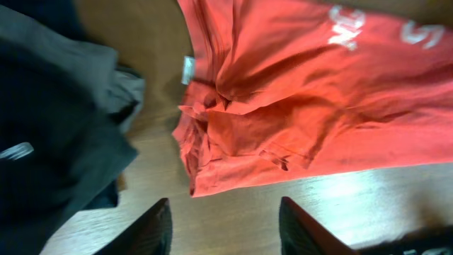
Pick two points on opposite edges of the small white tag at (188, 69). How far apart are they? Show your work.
Physical span ≈ 3.5 cm
Endpoints: (187, 84), (190, 56)
Span in the image = √((190 − 187)² + (84 − 56)²) = 28 px
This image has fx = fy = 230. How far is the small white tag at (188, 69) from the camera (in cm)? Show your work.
Depth = focal length × physical span ÷ span in the image = 230 × 3.5 ÷ 28 = 28.8 cm
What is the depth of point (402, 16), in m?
0.30
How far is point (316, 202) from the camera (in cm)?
39.0
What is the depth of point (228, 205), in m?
0.37
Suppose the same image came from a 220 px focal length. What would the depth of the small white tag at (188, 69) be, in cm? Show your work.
Depth = focal length × physical span ÷ span in the image = 220 × 3.5 ÷ 28 = 27.5 cm
